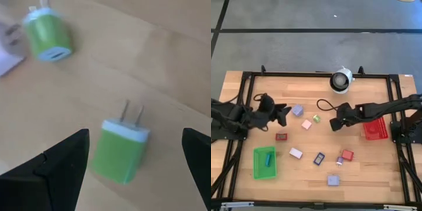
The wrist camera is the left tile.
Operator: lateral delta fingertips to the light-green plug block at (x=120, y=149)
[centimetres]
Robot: left: 1.1cm
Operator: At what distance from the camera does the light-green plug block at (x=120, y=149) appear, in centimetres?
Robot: approx. 13.2cm
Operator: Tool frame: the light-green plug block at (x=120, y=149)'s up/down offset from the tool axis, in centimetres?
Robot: down: 2.0cm
